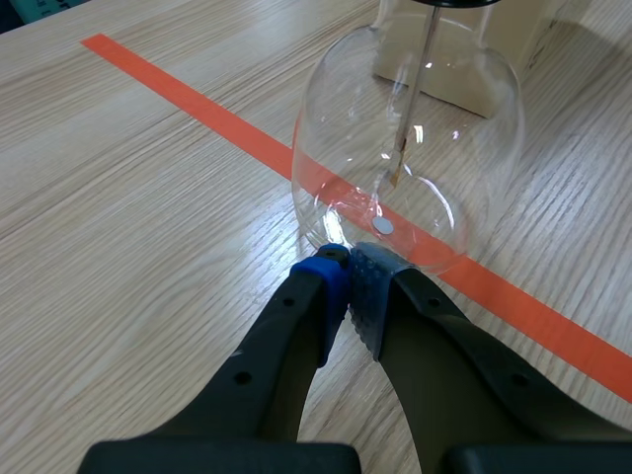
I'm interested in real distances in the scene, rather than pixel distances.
distance between the point at 118,226 and the point at 202,252 - 2 inches.
the point at 316,59 observed depth - 12 inches.
the point at 512,177 vs the point at 167,309 farther - The point at 512,177.
the point at 89,354 range from camera - 7 inches.
